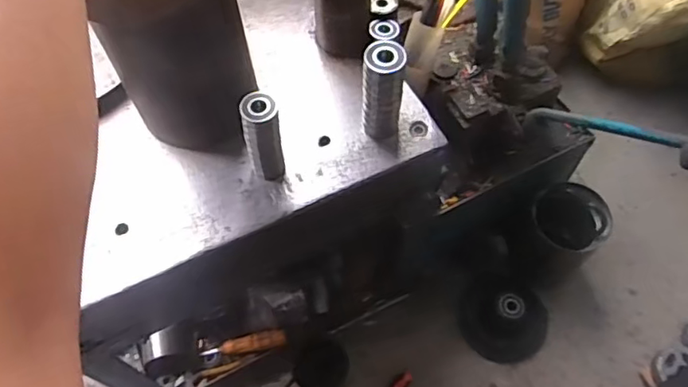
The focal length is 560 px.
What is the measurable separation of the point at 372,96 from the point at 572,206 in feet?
1.596

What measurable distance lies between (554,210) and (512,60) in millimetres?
304

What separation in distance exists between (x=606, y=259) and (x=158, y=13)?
952mm

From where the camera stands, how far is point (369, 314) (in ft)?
3.122

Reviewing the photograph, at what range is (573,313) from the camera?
972mm

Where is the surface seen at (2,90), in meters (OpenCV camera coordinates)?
(-0.113, -0.034, 0.186)

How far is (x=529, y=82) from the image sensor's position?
0.759m

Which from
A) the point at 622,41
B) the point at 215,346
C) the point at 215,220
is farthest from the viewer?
the point at 622,41

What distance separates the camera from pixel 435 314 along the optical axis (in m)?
0.957

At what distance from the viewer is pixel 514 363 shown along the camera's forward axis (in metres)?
0.932

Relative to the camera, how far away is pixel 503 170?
0.808 m

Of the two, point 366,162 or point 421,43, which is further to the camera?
point 421,43

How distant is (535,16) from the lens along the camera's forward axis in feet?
3.745

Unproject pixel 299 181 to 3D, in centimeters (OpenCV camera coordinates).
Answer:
(-4.6, -1.3, 59.1)

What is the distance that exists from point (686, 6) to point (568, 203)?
36.5cm

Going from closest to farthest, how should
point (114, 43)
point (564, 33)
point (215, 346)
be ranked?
point (114, 43) < point (215, 346) < point (564, 33)

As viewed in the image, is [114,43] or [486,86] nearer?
[114,43]

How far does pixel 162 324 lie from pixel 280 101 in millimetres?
295

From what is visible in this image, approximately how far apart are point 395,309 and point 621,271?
452mm

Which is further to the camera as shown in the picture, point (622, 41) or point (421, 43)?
point (622, 41)

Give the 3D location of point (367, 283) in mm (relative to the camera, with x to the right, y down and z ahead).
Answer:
(39, 149, 935)

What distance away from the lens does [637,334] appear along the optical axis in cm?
96.7

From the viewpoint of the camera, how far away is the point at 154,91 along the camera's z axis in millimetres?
535
